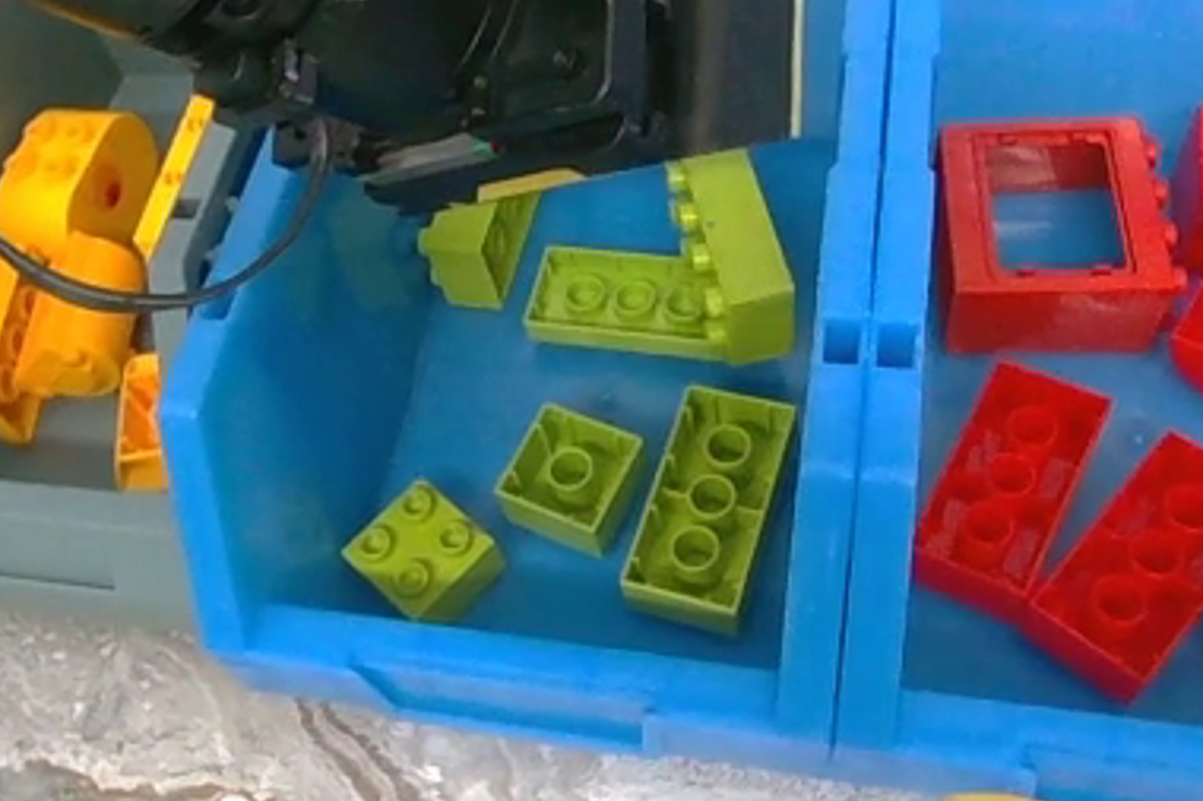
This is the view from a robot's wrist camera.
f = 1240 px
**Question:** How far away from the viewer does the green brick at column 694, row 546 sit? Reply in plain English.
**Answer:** Close to 13.2 inches.

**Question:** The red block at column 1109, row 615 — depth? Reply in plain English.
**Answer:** 12.0 inches.

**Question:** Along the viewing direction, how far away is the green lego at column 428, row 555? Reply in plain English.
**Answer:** The green lego at column 428, row 555 sits about 13.5 inches away.

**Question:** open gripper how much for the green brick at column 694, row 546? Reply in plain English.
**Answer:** Best guess: 1.2 inches.

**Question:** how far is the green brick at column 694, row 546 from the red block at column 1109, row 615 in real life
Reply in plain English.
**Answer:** Around 4.1 inches, point to point.

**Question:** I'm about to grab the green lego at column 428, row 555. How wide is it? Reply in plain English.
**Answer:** Close to 1.4 inches.

